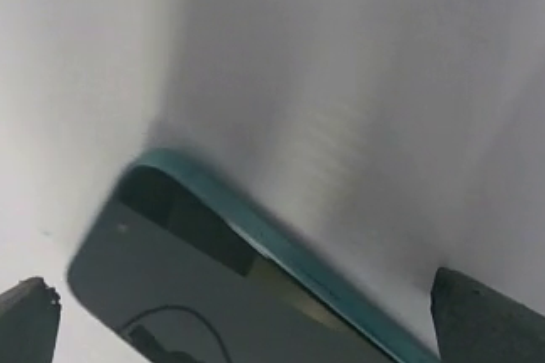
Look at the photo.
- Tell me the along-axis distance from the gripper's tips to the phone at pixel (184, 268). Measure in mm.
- 19 mm
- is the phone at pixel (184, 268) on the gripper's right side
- no
